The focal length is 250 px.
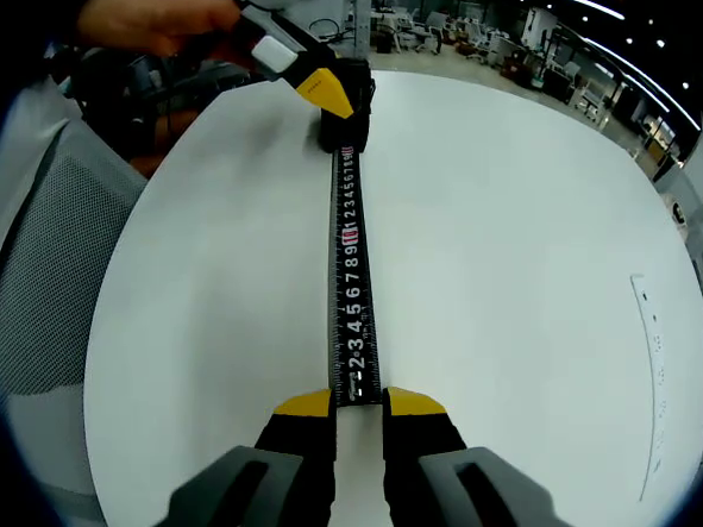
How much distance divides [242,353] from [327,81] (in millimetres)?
197

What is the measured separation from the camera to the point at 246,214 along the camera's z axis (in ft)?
0.63

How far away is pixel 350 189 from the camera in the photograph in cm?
18.6

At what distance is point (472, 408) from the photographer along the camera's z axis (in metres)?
0.12

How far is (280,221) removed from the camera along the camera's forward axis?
18.7cm

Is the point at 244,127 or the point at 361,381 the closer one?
the point at 361,381

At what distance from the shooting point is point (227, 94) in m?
0.35

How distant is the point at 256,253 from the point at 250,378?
0.284 feet

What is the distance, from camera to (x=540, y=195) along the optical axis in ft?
0.68

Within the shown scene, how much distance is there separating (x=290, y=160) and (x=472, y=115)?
263mm

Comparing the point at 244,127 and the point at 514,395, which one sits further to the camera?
the point at 244,127

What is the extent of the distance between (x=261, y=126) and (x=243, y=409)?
0.30 meters

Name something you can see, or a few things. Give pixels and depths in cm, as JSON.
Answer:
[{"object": "case", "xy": [349, 124], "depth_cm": 19.9}, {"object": "blade", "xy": [352, 275], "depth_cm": 14.9}]

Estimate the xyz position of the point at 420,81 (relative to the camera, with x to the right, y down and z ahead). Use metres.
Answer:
(0.117, -0.325, 0.350)

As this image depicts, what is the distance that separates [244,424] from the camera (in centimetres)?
11.6

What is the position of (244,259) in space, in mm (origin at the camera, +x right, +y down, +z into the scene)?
(-77, -3, 171)

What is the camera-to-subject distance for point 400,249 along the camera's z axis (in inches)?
6.79

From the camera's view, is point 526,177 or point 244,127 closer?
point 526,177
